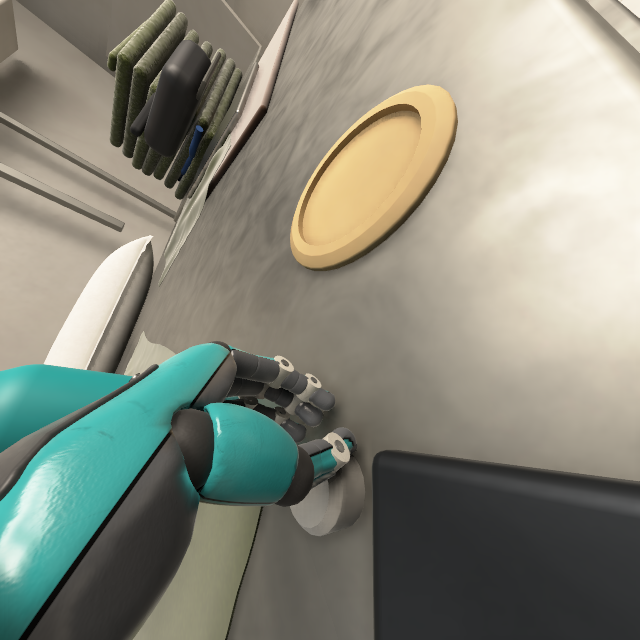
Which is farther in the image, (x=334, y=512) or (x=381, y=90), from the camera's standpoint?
(x=381, y=90)

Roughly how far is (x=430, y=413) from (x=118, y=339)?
44.61 inches

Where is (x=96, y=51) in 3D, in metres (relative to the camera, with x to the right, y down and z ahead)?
(-1.829, -2.197, 1.963)

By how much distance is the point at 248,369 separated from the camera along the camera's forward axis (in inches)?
3.58

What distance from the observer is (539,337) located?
74mm

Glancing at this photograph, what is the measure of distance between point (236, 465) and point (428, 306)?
3.59 inches

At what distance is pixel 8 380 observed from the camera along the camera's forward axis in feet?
0.411

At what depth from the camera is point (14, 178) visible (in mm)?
1281

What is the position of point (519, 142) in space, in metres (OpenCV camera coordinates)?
(0.083, -0.074, 0.100)

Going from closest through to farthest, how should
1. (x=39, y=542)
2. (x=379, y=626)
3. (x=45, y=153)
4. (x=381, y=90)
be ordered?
1. (x=39, y=542)
2. (x=379, y=626)
3. (x=381, y=90)
4. (x=45, y=153)

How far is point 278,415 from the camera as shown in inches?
4.54

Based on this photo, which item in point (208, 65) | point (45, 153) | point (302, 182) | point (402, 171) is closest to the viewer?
point (402, 171)

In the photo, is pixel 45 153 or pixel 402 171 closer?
pixel 402 171

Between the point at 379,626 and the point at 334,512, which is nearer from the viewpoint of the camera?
the point at 379,626

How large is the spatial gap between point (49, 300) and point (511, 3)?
213.6cm

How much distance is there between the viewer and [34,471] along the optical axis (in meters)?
0.034

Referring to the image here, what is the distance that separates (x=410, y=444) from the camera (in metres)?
0.090

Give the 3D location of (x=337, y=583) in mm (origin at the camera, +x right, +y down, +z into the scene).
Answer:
(7, 100, 91)

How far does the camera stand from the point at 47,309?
4.605 ft

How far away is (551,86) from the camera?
9.8cm

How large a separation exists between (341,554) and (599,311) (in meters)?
0.120

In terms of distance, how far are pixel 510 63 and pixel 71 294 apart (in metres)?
2.138

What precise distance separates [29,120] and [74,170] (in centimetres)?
33.3
